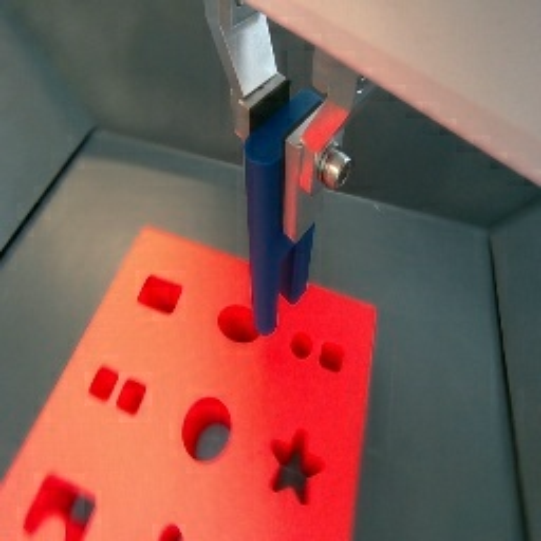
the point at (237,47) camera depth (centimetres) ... 12
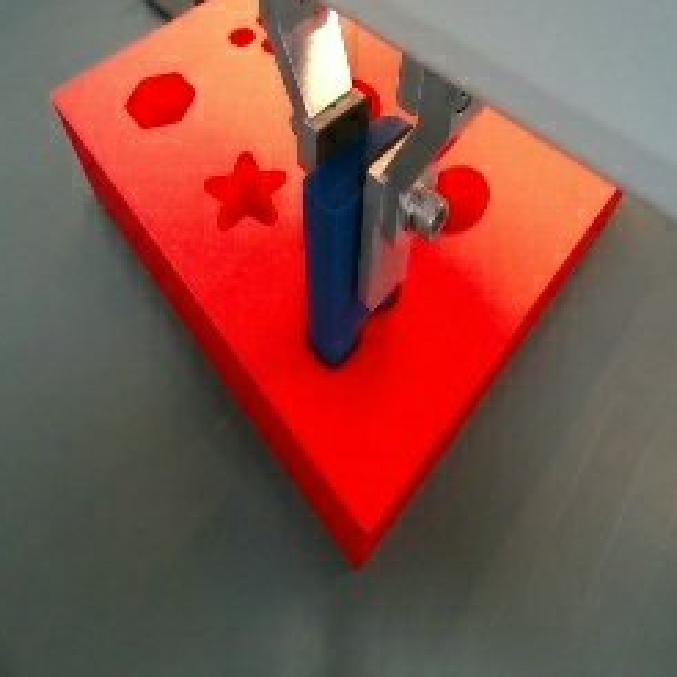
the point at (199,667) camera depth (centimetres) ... 16
